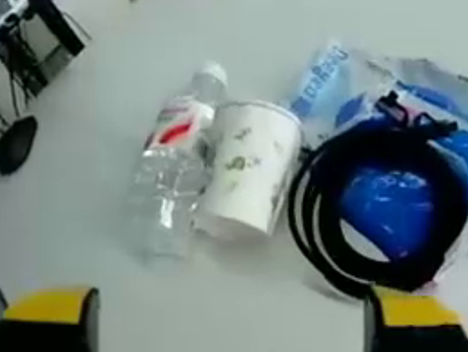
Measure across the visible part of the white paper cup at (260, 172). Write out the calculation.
True size ≈ 5.1 cm
Edge pixels: (211, 165), (290, 177)
Apparent size = √((290 - 211)² + (177 - 165)²) = 80 px
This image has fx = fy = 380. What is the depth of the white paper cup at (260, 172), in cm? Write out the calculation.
Depth = focal length × true size / apparent size = 380 × 5.1 / 80 = 24.2 cm
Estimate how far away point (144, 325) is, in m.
0.246
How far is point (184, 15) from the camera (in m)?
0.563
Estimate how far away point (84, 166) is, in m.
0.405
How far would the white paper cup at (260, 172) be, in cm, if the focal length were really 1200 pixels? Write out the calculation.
Depth = focal length × true size / apparent size = 1200 × 5.1 / 80 = 76.5 cm
